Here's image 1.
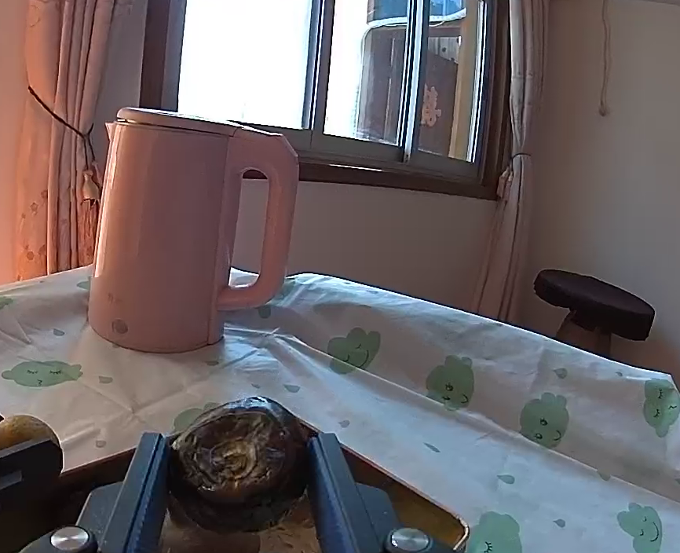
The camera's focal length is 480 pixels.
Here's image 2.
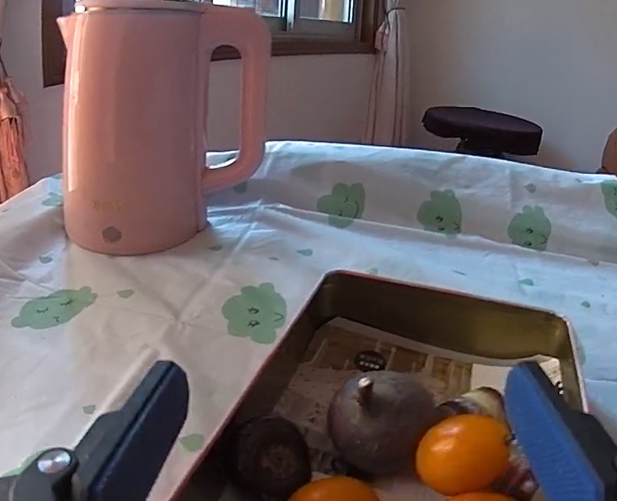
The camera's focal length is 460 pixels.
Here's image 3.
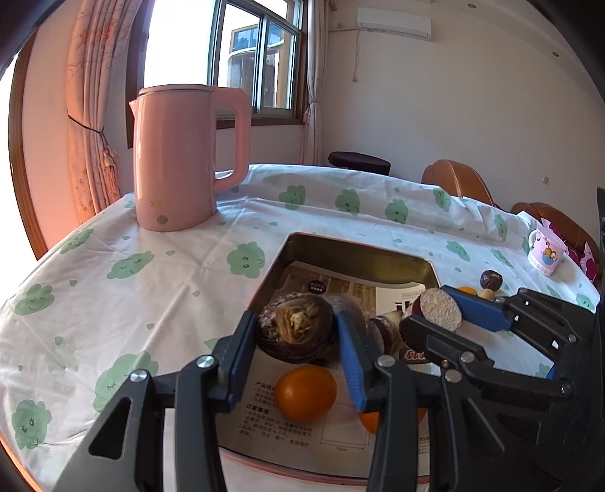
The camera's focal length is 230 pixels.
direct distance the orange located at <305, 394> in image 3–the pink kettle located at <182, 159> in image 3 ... 31.0 cm
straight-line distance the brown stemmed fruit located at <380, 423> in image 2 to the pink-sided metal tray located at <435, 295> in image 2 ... 10.4 cm
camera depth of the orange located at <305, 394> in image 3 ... 11.3 cm
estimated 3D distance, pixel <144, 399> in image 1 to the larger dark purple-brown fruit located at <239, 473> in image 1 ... 26.3 cm
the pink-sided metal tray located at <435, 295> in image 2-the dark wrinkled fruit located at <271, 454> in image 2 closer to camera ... The dark wrinkled fruit
